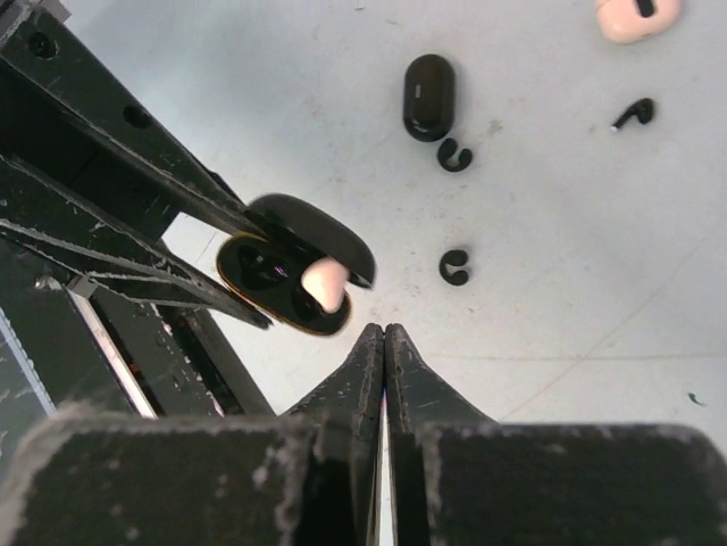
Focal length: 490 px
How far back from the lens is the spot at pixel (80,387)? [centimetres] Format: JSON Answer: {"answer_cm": 41.2}
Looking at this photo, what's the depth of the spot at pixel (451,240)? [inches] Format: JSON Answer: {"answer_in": 14.4}
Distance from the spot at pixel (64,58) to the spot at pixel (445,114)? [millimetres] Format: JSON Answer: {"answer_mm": 259}
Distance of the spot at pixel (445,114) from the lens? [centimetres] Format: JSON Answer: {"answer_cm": 36.0}
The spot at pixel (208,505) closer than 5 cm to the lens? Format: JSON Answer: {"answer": true}
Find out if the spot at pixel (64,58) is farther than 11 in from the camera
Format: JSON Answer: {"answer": false}
